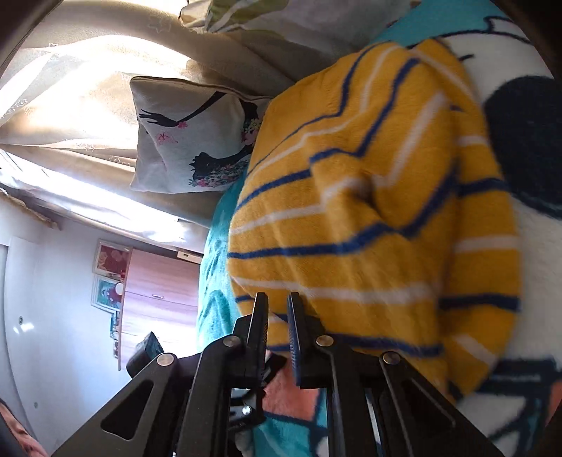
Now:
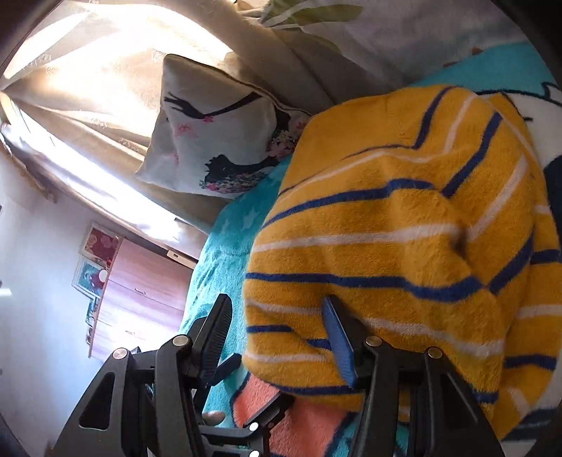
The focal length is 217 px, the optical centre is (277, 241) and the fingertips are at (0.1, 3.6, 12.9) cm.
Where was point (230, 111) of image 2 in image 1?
[200, 113]
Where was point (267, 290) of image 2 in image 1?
[241, 266]
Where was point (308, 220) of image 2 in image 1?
[262, 202]
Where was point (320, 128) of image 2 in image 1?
[275, 111]
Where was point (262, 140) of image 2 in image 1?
[235, 132]
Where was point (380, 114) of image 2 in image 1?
[317, 89]
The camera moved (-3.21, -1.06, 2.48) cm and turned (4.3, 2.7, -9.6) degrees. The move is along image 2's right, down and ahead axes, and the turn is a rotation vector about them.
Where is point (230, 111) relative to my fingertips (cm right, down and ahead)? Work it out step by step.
Match in image 1: (200, 113)
Lens distortion: too large to triangulate
Depth ≈ 25.3 cm
Right of the camera ≈ -6.4 cm
Down from the camera ≈ -17.8 cm
Offset = (right, down, depth) - fingertips = (-6.4, -17.8, 25.3) - (0.1, 3.6, 12.9) = (-6.5, -21.4, 12.4) cm
If I closed now, would that point be between the fingertips? no
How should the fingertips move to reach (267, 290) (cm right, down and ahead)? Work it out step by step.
Match in image 1: (241, 266)
Lens distortion: small
Without the rotation = (241, 266) rotated by (-4.3, -2.7, 9.6) degrees = (225, 276)
Disparity in x = 225 - 267 = -42 px
Pixels from centre = 225 - 277 = -52 px
Depth = (focal length · move right - pixels from centre · move ahead) / disparity = (217 · (-3.21) - (-52) · 2.48) / (-42) = (-696.57 - (-128.96)) / (-42) = -567.61 / (-42) = 13.5 cm
Right of the camera = (x - centre x) · depth / focal length = (267 - 277) · 13.5 / 217 = -0.6 cm
Down from the camera = (y - centre y) · depth / focal length = (290 - 241) · 13.5 / 217 = 3.0 cm
Offset = (right, down, depth) - fingertips = (-0.6, 3.0, 13.5) - (0.1, 3.6, 12.9) = (-0.7, -0.6, 0.6) cm
If I closed now, would that point be between the fingertips? maybe
